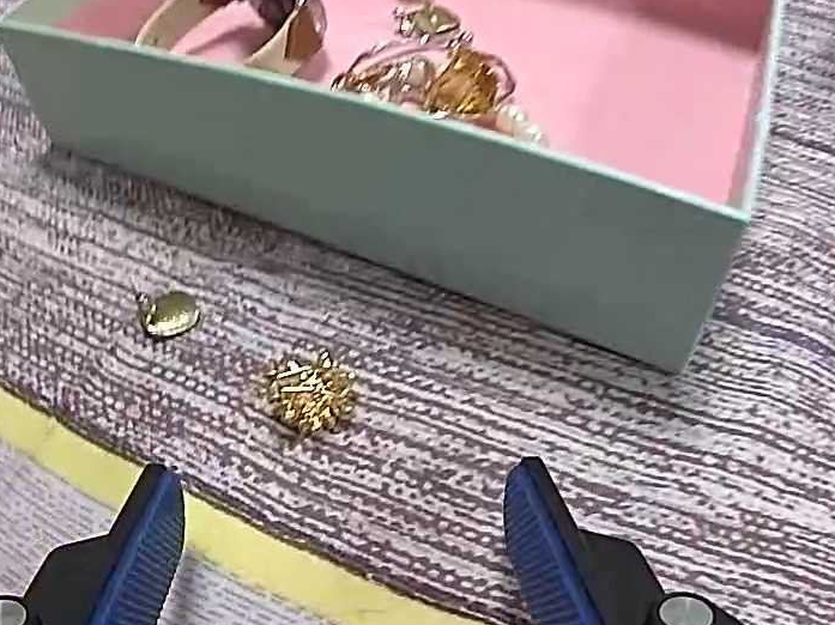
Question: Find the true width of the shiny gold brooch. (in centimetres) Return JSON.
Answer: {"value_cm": 1.9}

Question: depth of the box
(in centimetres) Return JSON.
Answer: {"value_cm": 15.2}

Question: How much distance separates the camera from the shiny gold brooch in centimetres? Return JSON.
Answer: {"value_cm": 15.1}

